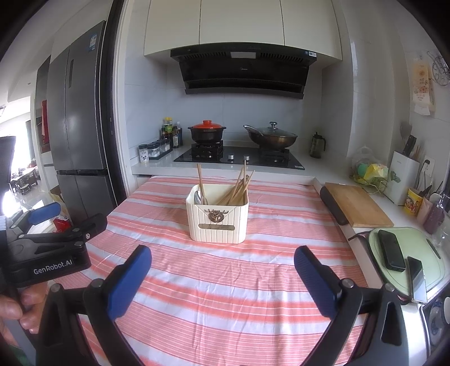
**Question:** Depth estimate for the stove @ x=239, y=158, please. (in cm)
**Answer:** 103.1 centimetres

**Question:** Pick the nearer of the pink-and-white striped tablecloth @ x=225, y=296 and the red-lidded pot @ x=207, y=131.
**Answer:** the pink-and-white striped tablecloth

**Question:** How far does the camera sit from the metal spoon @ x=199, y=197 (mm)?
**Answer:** 529 millimetres

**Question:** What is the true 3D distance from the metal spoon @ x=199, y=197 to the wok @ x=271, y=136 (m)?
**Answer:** 0.620 metres

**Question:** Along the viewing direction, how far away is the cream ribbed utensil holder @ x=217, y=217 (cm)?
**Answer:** 43.6 centimetres

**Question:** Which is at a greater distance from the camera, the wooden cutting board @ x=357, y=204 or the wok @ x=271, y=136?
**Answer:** the wok

